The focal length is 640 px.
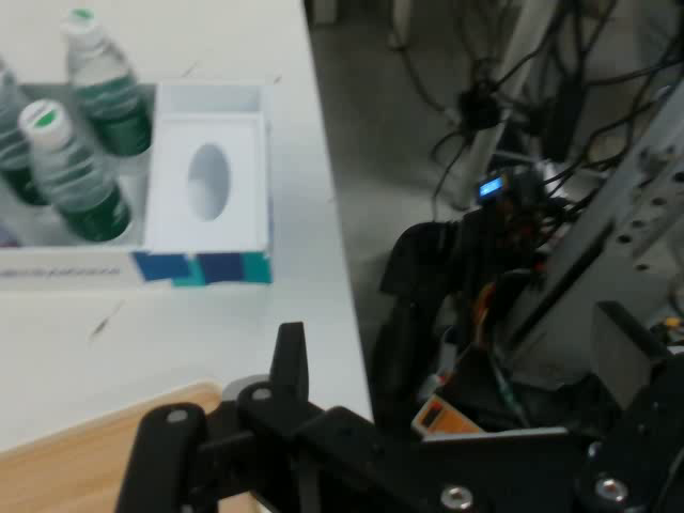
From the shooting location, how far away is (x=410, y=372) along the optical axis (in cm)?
111.3

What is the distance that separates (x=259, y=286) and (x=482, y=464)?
1.805ft

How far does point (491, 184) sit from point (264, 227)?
21.54 inches

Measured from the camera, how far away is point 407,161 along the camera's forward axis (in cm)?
156.9

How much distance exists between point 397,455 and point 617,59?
2016 mm

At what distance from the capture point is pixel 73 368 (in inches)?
23.36

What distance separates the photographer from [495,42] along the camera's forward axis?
1.77m

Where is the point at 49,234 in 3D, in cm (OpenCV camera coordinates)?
(-29.3, -2.1, 65.3)

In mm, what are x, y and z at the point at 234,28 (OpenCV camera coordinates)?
(-135, -286, 816)

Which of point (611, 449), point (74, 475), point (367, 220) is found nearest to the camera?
point (611, 449)

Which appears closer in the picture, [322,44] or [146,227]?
[146,227]

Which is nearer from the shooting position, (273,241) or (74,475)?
(74,475)

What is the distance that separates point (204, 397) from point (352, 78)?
126.6cm

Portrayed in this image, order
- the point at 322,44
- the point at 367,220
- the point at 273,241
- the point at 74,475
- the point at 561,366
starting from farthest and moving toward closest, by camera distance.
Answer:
the point at 322,44, the point at 367,220, the point at 561,366, the point at 273,241, the point at 74,475

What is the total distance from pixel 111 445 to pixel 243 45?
0.49m

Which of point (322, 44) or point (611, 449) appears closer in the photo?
point (611, 449)

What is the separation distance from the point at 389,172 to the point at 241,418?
4.733 feet

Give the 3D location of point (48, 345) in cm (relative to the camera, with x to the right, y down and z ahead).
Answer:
(-27.1, 8.3, 60.2)

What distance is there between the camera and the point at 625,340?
159mm

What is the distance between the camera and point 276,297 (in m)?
0.65

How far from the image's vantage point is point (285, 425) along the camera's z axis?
0.12 metres

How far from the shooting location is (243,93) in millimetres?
676

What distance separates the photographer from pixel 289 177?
2.348 ft
